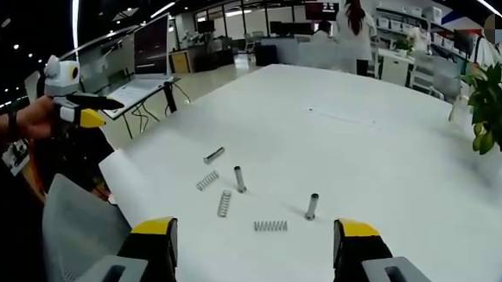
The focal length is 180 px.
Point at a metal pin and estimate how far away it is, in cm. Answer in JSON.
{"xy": [241, 188], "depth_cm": 33.4}
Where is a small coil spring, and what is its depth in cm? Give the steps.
Position in the image: (214, 175)
Edge pixels: (197, 188), (218, 172)
Size in the image = sqrt((218 - 197)**2 + (188 - 172)**2) = 26 px
True size ~ 5.6 cm
Distance = focal length * true size / size in the image = 180 * 5.6 / 26 = 38.8 cm
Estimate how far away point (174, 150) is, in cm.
48.0
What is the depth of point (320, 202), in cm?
29.5
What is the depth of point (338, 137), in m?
0.440
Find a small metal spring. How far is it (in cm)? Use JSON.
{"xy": [225, 195], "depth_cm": 33.6}
